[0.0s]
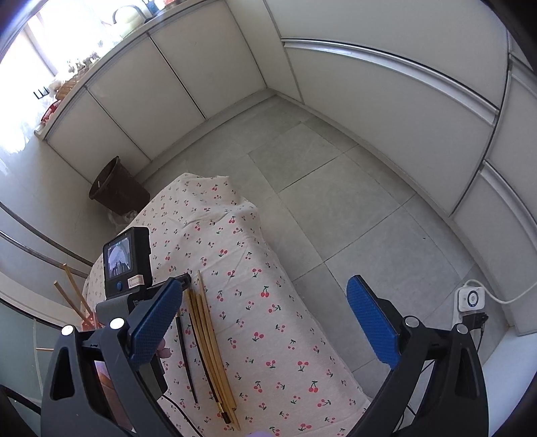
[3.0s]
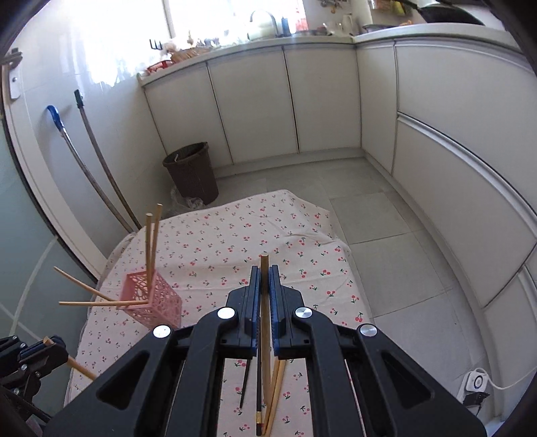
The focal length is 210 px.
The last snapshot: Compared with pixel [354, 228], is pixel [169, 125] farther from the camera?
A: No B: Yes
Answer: B
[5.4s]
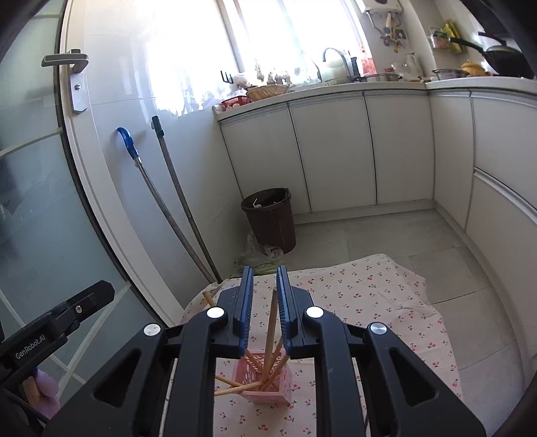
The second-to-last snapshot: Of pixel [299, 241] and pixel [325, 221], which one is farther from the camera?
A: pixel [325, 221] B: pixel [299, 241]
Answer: A
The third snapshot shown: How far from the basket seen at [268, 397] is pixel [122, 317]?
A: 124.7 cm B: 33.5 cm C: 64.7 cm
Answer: B
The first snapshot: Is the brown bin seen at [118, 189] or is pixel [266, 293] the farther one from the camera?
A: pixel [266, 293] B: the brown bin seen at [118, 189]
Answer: B
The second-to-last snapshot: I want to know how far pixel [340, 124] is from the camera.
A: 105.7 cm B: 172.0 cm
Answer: A
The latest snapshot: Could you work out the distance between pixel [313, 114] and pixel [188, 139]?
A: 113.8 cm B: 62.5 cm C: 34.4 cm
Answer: B
